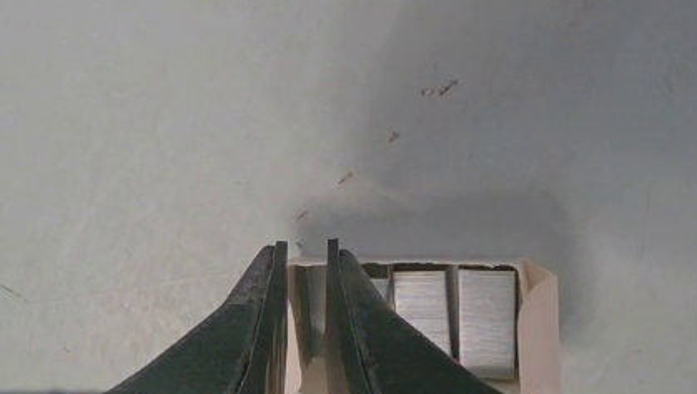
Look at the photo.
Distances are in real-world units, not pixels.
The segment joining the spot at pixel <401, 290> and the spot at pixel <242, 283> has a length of 5.2 centimeters.
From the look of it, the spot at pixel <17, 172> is 19.2 centimeters from the camera.
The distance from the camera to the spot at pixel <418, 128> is 16.3 centimeters.
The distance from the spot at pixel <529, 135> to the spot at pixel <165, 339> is 11.0 centimeters.
